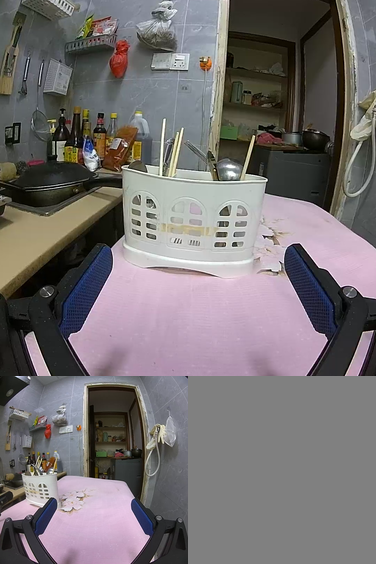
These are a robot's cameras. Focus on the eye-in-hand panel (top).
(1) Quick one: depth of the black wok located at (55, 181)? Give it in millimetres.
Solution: 500
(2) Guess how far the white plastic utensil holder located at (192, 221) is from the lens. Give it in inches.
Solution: 9.7
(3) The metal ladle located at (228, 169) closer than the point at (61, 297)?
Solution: no
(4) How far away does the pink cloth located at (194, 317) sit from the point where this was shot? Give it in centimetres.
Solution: 18.6
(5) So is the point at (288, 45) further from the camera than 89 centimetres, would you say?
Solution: yes
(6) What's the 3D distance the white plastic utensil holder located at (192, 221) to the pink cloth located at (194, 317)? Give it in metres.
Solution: 0.109
